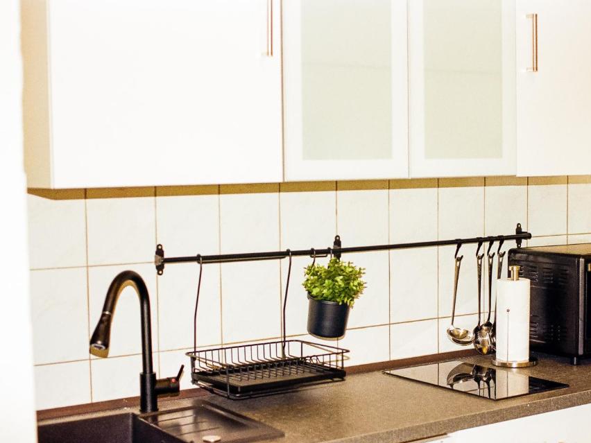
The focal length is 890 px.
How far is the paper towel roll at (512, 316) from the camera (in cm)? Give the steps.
Endpoints: (513, 279), (512, 366)
Real size ≈ 26.2 cm
Apparent size = √((513 - 512)² + (366 - 279)²) = 87 px
Depth = focal length · real size / apparent size = 890 · 26.2 / 87 = 268.0 cm
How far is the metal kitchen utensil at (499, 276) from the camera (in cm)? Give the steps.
Endpoints: (503, 240), (491, 347)
Real size ≈ 35.7 cm
Apparent size = √((503 - 491)² + (347 - 240)²) = 108 px
Depth = focal length · real size / apparent size = 890 · 35.7 / 108 = 294.2 cm
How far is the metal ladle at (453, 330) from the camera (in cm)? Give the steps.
Endpoints: (456, 245), (470, 345)
Real size ≈ 32.6 cm
Apparent size = √((470 - 456)² + (345 - 245)²) = 101 px
Depth = focal length · real size / apparent size = 890 · 32.6 / 101 = 287.3 cm
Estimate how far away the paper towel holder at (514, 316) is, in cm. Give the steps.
Endpoints: (512, 265), (511, 367)
Real size ≈ 31.0 cm
Apparent size = √((512 - 511)² + (367 - 265)²) = 102 px
Depth = focal length · real size / apparent size = 890 · 31.0 / 102 = 270.5 cm
